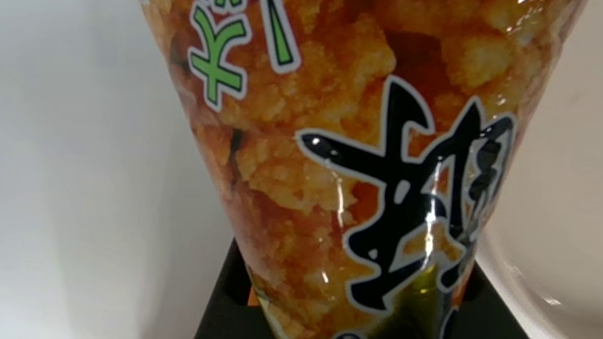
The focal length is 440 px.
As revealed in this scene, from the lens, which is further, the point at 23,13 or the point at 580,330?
the point at 580,330

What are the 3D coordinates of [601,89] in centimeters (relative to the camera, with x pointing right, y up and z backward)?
(14.3, 3.8, -20.6)

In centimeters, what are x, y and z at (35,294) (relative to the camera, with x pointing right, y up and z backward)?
(-10.3, -4.8, -16.6)

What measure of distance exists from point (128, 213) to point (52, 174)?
32 mm

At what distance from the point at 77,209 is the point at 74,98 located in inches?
1.70

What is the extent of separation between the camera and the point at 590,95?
8.08 inches

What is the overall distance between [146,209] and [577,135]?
197 millimetres

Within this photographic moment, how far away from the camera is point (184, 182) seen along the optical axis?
0.574ft

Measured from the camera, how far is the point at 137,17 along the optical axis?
17.1 centimetres

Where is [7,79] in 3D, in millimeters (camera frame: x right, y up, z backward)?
(-111, 34, -165)

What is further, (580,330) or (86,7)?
(580,330)

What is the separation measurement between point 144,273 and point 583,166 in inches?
8.05

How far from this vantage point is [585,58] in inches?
8.05

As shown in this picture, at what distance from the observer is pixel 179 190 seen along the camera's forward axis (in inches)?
6.88

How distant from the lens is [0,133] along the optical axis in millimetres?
165

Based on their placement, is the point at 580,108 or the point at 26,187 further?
the point at 580,108

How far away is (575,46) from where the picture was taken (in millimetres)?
204

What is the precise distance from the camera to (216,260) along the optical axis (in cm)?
17.7

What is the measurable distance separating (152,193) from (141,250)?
0.076ft

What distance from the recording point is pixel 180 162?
0.175 metres

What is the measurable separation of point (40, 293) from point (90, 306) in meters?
0.019
